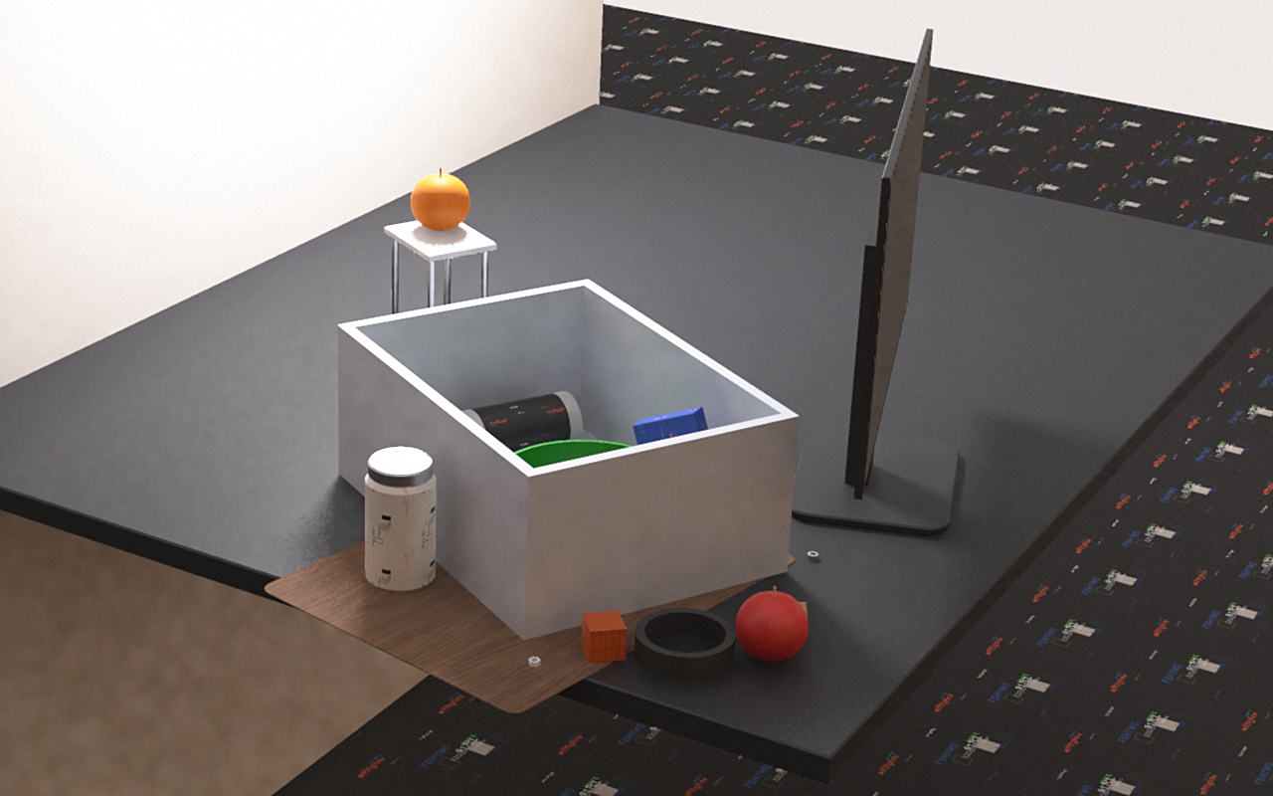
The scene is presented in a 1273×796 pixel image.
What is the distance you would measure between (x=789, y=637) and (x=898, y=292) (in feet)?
1.60

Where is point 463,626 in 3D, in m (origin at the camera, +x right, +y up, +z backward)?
(-0.163, -0.215, -2.332)

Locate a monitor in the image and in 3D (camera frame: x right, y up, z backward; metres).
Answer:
(898, 464), at (0.284, -0.072, -2.680)

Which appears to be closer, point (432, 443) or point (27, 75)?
point (432, 443)

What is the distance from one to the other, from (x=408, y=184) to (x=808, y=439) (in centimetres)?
93.8

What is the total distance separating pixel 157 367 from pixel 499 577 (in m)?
0.70

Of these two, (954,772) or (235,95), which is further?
(954,772)

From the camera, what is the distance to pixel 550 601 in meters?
2.31

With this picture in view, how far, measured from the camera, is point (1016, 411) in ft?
9.34

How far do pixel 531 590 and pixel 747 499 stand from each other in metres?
0.24

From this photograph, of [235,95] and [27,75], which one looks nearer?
[27,75]

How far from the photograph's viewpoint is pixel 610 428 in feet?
8.83

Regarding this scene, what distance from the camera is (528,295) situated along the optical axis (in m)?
2.65

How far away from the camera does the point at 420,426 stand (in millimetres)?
2423

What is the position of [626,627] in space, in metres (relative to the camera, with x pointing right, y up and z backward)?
(-0.010, -0.211, -2.275)

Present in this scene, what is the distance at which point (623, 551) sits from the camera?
2337mm

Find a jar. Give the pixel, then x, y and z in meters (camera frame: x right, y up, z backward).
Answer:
(400, 519), at (-0.224, -0.116, -2.347)

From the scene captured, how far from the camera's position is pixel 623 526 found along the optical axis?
2325 millimetres

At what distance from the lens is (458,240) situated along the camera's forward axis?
274.4 cm
